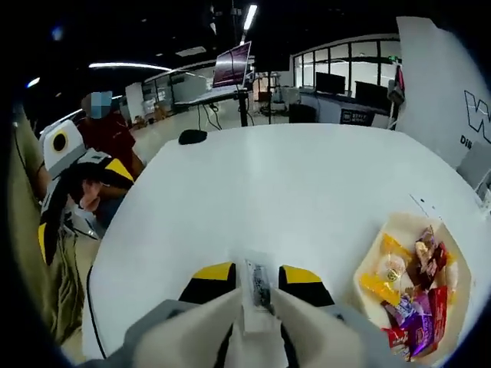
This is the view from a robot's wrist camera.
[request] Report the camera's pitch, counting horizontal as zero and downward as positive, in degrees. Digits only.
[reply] 35
